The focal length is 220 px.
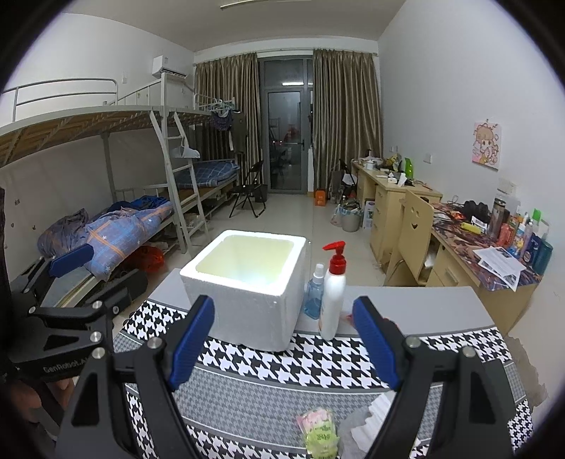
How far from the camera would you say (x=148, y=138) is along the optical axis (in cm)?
239.0

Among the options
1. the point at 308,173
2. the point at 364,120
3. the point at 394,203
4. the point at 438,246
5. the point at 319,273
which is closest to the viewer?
the point at 319,273

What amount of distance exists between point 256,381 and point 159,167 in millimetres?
3332

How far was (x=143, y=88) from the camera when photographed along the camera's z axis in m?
1.376

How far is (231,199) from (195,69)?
280.3 centimetres

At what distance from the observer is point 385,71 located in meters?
2.396

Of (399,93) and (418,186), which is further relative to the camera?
(399,93)

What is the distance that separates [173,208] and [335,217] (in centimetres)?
188.2

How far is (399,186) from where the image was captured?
161.7 cm

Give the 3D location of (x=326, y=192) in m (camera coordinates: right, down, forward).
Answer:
(0.747, -0.815, 3.579)

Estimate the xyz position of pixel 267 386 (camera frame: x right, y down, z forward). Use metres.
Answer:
(-0.026, 0.243, 0.300)

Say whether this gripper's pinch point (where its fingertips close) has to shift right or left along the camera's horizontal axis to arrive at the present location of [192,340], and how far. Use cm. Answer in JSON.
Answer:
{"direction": "left", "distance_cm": 4.1}

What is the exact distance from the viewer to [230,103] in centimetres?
306.8

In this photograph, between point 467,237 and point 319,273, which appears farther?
point 467,237

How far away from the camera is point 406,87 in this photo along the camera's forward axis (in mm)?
1854

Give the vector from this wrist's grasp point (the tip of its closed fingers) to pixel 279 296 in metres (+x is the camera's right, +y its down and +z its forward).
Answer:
(-0.006, 0.037, 0.151)

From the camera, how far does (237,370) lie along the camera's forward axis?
32.7 centimetres

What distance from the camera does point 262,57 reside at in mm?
2785

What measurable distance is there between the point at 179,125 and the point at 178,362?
7.301 feet

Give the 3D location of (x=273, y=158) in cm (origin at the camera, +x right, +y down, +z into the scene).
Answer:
(-18.0, -150.8, 379.9)

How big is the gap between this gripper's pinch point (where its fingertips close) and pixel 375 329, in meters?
0.060

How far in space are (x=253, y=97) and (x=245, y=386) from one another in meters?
3.942

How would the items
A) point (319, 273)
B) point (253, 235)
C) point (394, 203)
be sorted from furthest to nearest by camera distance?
point (394, 203) → point (253, 235) → point (319, 273)

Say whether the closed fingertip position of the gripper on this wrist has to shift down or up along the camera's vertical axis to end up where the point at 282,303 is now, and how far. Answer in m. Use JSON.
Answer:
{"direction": "down", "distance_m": 0.049}

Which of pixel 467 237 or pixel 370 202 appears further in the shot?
pixel 370 202

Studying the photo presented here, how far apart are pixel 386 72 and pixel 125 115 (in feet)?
11.714

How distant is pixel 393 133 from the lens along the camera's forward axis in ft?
8.557
